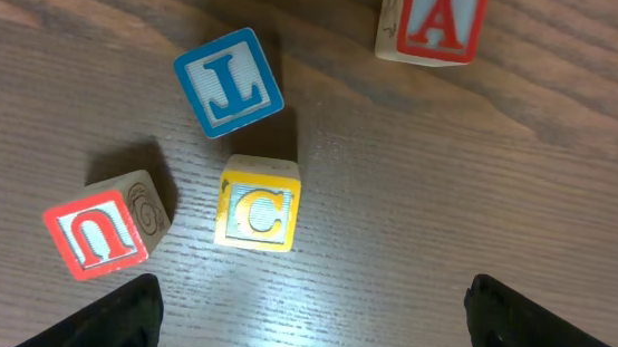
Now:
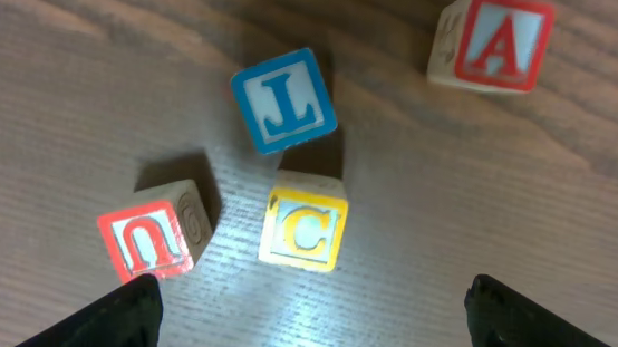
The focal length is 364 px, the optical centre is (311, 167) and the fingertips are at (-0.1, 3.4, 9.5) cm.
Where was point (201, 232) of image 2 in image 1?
[156, 223]
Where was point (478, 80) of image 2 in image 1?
[420, 54]
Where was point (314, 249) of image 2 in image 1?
[269, 231]
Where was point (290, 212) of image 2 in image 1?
[243, 195]
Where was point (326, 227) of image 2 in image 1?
[280, 208]
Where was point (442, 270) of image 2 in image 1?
[401, 244]
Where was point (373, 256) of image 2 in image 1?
[331, 234]
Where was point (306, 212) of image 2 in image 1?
[259, 194]
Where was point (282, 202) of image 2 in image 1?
[234, 186]
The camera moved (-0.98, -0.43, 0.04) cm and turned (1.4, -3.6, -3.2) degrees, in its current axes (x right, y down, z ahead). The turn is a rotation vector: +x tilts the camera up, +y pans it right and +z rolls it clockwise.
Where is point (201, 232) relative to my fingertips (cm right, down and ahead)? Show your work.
Match in image 1: (156, 223)
Lens distortion: small
With the camera's turn undone = (156, 223) rotated by (-1.4, 3.6, 3.2) degrees = (179, 223)
Shift in x = 179 - 201 = -22 px
Pixels from centre = 179 - 311 = -132 px
Depth = (focal length · move right - pixels from centre · move ahead) / shift = (364 · (-0.98) - (-132) · 0.04) / (-22) = (-356.72 - (-5.28)) / (-22) = -351.44 / (-22) = 16.0 cm
Right of the camera = (x - centre x) · depth / focal length = (201 - 311) · 16.0 / 364 = -4.8 cm
Down from the camera = (y - centre y) · depth / focal length = (232 - 167) · 16.0 / 364 = 2.9 cm
Offset = (right, down, depth) - fingertips = (-4.8, 2.9, 16.0) - (-0.1, 3.4, 9.5) = (-4.7, -0.5, 6.5) cm
Between the fingers? no
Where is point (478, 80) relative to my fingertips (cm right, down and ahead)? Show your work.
Match in image 1: (420, 54)
Lens distortion: small
With the camera's turn undone = (420, 54) rotated by (-1.4, 3.6, 3.2) degrees = (451, 68)
Shift in x = 451 - 478 = -27 px
Pixels from centre = 451 - 311 = 140 px
Depth = (focal length · move right - pixels from centre · move ahead) / shift = (364 · (-0.98) - 140 · 0.04) / (-27) = (-356.72 - 5.6) / (-27) = -362.32 / (-27) = 13.4 cm
Right of the camera = (x - centre x) · depth / focal length = (478 - 311) · 13.4 / 364 = 6.1 cm
Down from the camera = (y - centre y) · depth / focal length = (80 - 167) · 13.4 / 364 = -3.2 cm
Offset = (right, down, depth) - fingertips = (6.1, -3.2, 13.4) - (-0.1, 3.4, 9.5) = (6.2, -6.6, 3.9) cm
Between the fingers? no
